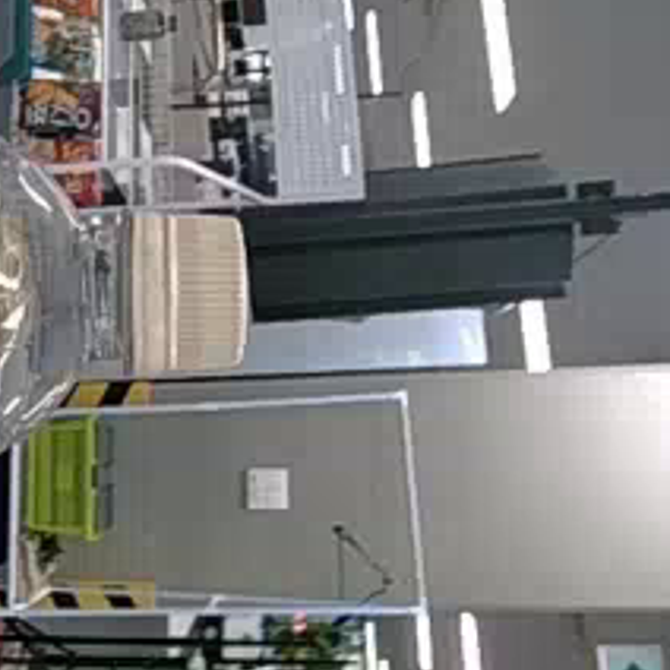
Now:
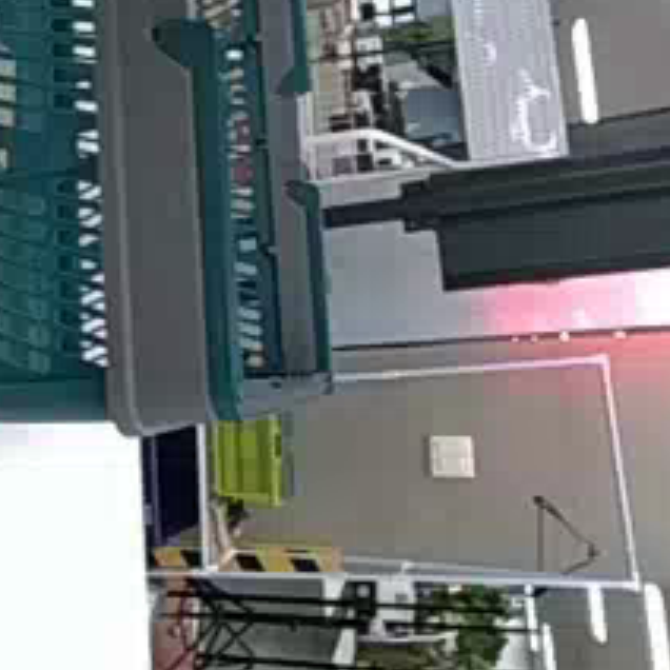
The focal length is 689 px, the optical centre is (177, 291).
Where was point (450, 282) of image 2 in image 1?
[260, 312]
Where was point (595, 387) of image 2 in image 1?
[397, 421]
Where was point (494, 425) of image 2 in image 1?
[309, 457]
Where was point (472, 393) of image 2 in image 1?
[288, 426]
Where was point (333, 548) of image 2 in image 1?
[150, 583]
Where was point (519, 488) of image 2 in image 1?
[327, 519]
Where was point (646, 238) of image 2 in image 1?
[428, 279]
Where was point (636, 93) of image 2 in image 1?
[460, 160]
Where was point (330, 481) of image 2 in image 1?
[150, 515]
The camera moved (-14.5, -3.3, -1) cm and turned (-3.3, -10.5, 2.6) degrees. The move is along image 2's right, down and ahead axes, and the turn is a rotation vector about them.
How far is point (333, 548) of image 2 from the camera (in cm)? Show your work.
Same point in image 1: (150, 583)
Lens distortion: small
Corrected for the turn = (150, 583) rotated by (3.3, 10.5, -2.6) degrees = (288, 538)
Shift in x = 288 − 333 = -45 px
Pixels from centre = 288 − 177 = 111 px
Depth = (focal length × move right − pixels from centre × move ahead) / shift = (689 × (-14.5) − 111 × (-1)) / (-45) = (-9990.5 − (-111)) / (-45) = -9879.5 / (-45) = 219.5 cm
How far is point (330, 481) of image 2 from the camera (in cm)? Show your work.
Same point in image 1: (150, 515)
Lens distortion: small
Corrected for the turn = (150, 515) rotated by (3.3, 10.5, -2.6) degrees = (286, 472)
Shift in x = 286 − 330 = -44 px
Pixels from centre = 286 − 177 = 109 px
Depth = (focal length × move right − pixels from centre × move ahead) / shift = (689 × (-14.5) − 109 × (-1)) / (-44) = (-9990.5 − (-109)) / (-44) = -9881.5 / (-44) = 224.6 cm
